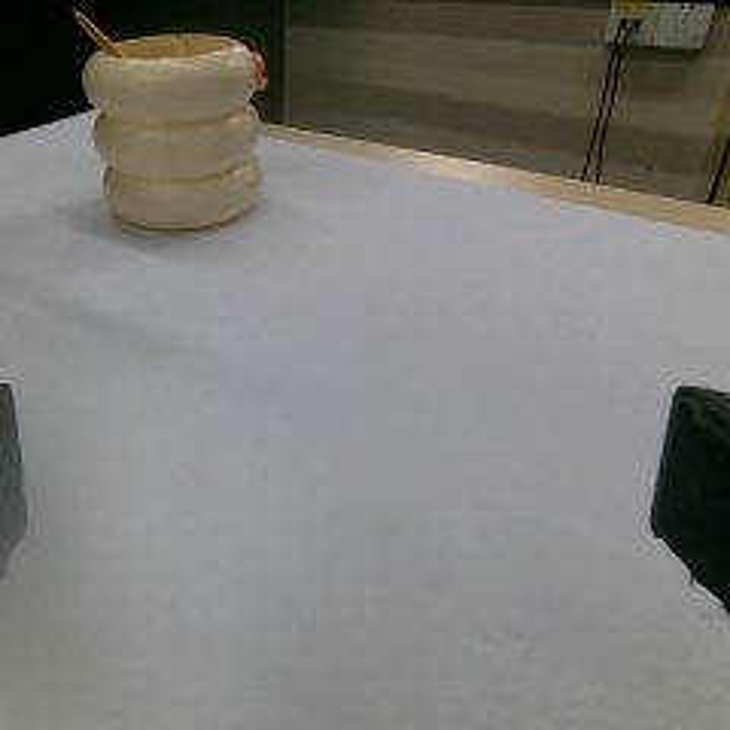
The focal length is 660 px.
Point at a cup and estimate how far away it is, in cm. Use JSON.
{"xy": [168, 92], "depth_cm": 35.4}
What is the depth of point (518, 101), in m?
1.415
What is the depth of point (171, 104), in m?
0.358
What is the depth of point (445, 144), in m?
1.548
